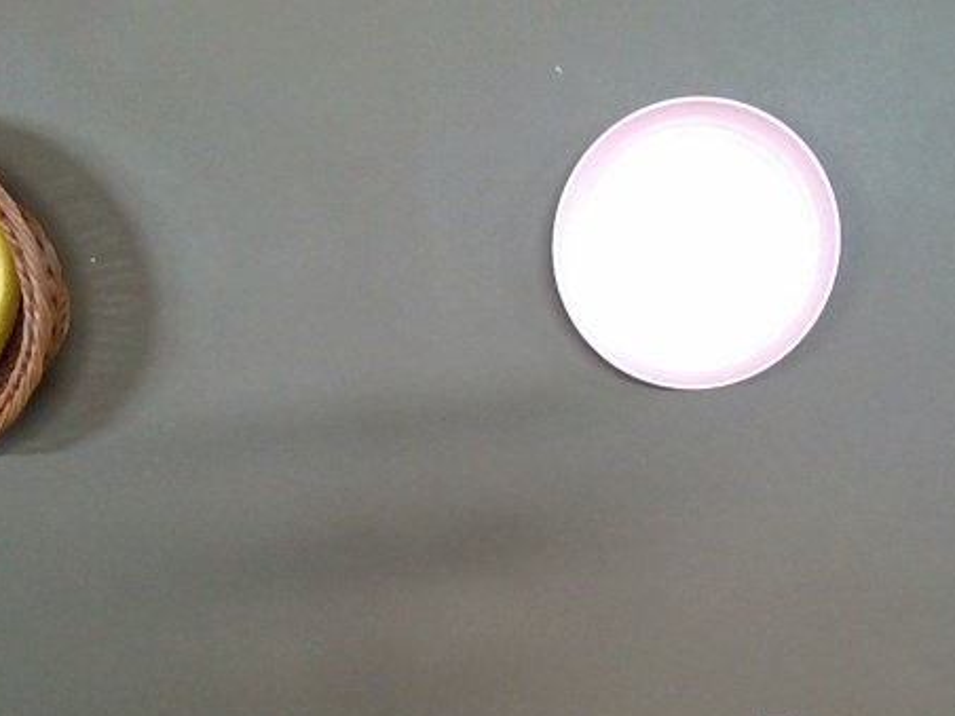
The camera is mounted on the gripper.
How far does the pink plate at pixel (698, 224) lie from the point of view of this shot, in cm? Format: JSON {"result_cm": 57.2}
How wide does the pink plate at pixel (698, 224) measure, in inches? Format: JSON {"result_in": 7.7}
